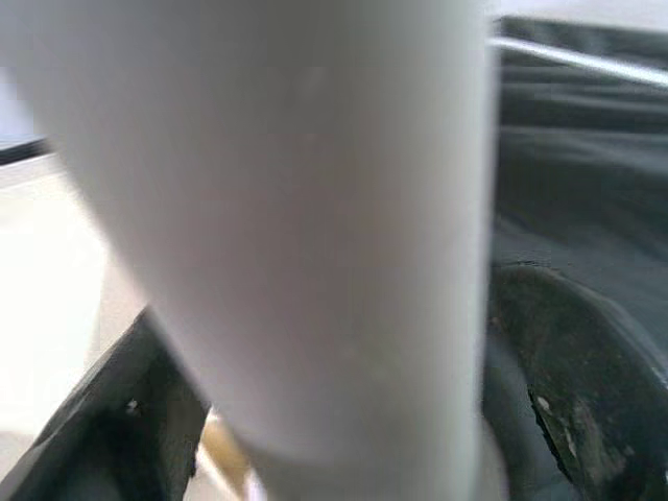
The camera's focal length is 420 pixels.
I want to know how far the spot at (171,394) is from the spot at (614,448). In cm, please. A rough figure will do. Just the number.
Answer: 7
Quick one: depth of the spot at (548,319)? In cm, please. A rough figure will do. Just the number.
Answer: 7
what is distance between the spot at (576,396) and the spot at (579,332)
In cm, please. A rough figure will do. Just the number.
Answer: 1
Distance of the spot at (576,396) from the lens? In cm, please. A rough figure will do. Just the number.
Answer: 7
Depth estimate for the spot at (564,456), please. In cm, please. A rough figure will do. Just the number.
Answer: 7
